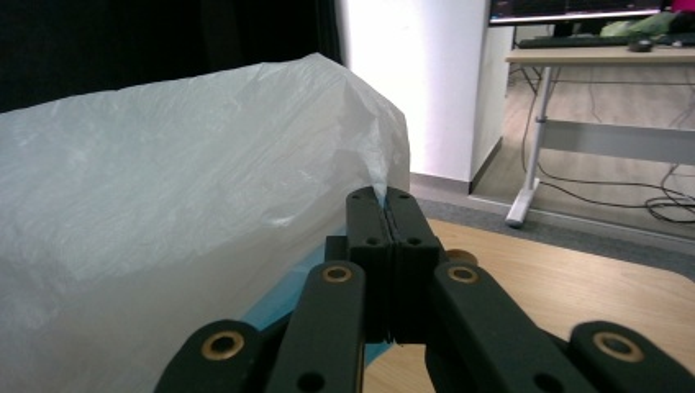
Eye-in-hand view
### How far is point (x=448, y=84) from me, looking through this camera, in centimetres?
Roughly 167.5 cm

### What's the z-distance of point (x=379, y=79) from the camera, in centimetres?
Roughly 181.8 cm

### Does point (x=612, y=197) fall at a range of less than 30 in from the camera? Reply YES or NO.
NO

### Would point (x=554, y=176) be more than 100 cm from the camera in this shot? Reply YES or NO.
YES

